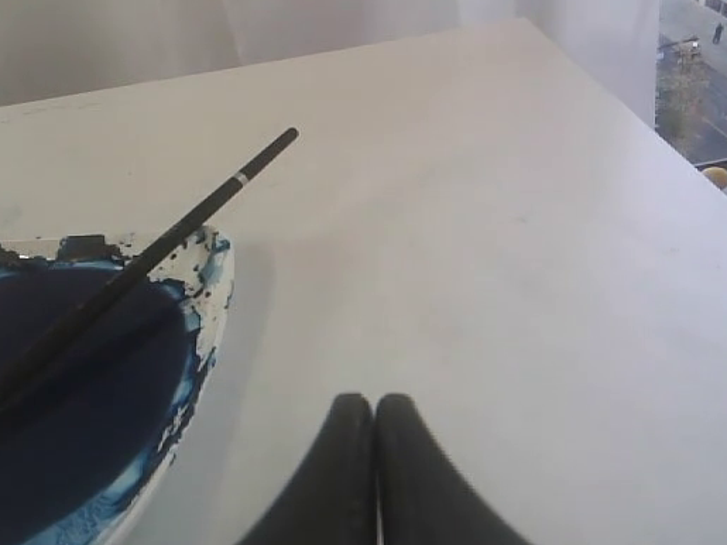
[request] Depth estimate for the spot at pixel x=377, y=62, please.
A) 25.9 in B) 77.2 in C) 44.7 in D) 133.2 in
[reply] A
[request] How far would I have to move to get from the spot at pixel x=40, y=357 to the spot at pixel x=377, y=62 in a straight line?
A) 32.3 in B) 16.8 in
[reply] B
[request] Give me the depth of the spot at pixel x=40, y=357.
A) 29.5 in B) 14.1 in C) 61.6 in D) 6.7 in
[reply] B
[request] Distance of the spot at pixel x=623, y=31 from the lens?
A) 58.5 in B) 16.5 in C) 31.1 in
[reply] C
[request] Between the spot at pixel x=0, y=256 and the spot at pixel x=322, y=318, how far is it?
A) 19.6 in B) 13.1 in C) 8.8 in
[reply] C
